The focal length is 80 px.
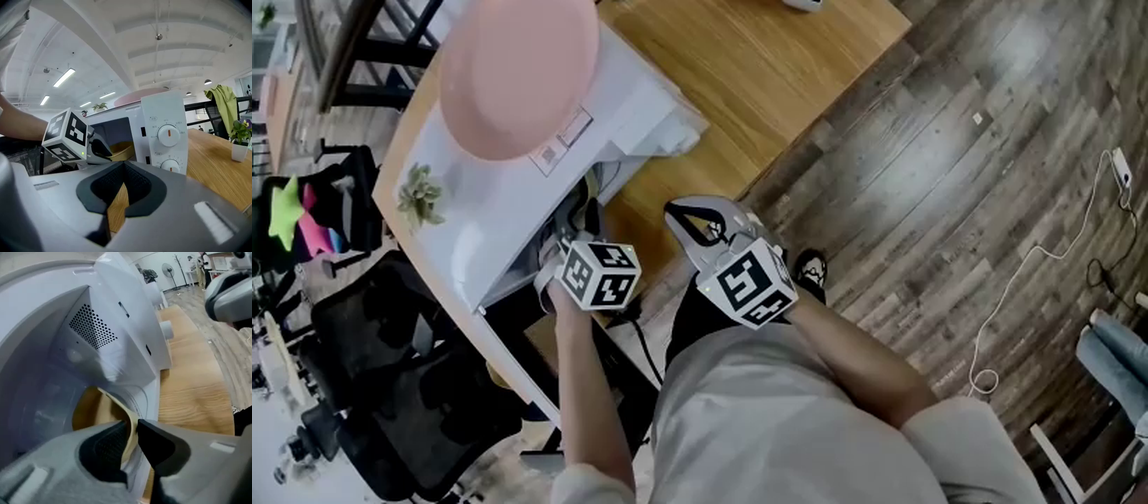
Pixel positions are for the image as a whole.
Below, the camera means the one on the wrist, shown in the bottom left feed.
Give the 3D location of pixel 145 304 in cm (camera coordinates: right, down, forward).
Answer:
(2.4, -9.7, 8.9)

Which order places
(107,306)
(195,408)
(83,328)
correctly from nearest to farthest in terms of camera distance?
(107,306) < (83,328) < (195,408)

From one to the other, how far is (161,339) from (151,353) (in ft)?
0.11

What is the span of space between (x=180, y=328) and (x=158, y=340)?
22.7 centimetres

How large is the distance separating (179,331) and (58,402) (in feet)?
1.60

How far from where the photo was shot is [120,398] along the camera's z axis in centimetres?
19.7

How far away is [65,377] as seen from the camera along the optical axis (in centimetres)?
25.0

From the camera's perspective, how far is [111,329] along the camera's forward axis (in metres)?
0.09

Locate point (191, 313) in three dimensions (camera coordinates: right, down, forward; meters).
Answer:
(1.442, -1.478, 1.279)

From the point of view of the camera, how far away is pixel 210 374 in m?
0.14

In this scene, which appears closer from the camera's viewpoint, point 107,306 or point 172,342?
point 107,306

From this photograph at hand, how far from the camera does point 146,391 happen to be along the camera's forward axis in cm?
16.7

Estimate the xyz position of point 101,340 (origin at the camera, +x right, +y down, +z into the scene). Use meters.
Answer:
(-0.035, -0.052, 0.112)

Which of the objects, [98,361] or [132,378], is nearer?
[98,361]

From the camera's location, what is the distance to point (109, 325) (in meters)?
0.09

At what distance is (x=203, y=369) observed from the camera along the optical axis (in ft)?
0.50

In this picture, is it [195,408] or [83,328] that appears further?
[195,408]

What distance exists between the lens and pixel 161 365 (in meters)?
0.19

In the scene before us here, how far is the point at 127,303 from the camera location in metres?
0.09

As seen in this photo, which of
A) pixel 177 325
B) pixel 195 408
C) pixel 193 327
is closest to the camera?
pixel 195 408

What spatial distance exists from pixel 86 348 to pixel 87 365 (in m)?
0.06

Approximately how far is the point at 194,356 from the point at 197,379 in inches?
2.76

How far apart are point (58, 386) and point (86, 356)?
18.3cm
